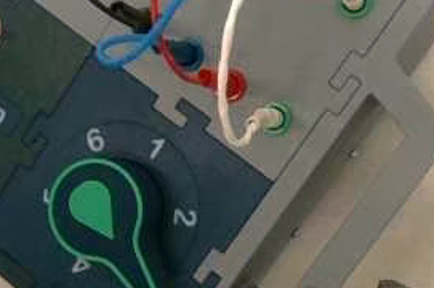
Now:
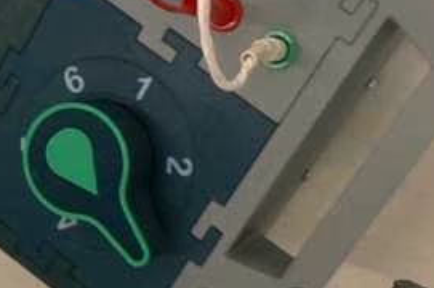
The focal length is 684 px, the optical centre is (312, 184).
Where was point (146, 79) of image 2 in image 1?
[159, 141]
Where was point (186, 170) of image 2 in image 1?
[191, 221]
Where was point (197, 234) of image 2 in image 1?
[198, 278]
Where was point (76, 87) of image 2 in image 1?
[96, 146]
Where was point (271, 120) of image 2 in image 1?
[267, 179]
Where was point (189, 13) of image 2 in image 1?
[203, 84]
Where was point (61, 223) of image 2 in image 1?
[76, 266]
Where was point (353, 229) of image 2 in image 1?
[337, 275]
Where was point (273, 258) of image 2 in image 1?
out of view
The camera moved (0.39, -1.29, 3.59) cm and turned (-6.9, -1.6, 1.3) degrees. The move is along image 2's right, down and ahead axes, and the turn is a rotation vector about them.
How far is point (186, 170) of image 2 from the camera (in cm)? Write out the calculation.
Same point in image 1: (191, 221)
Lens distortion: small
Without the rotation = (191, 221) rotated by (6.9, 1.6, -1.3) degrees = (211, 141)
Parallax in y = 141 − 170 = -29 px
Pixels from centre = 141 − 184 = -43 px
Depth = (focal length × move down − pixels from centre × move ahead) ÷ parallax = (684 × (-1.29) − (-43) × 3.59) ÷ (-29) = (-882.36 − (-154.37)) ÷ (-29) = -727.99 ÷ (-29) = 25.1 cm
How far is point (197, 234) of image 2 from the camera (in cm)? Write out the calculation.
Same point in image 1: (198, 278)
Lens distortion: small
Without the rotation = (198, 278) rotated by (6.9, 1.6, -1.3) degrees = (220, 197)
Parallax in y = 197 − 234 = -37 px
Pixels from centre = 197 − 184 = 13 px
Depth = (focal length × move down − pixels from centre × move ahead) ÷ parallax = (684 × (-1.29) − 13 × 3.59) ÷ (-37) = (-882.36 − 46.67) ÷ (-37) = -929.03 ÷ (-37) = 25.1 cm
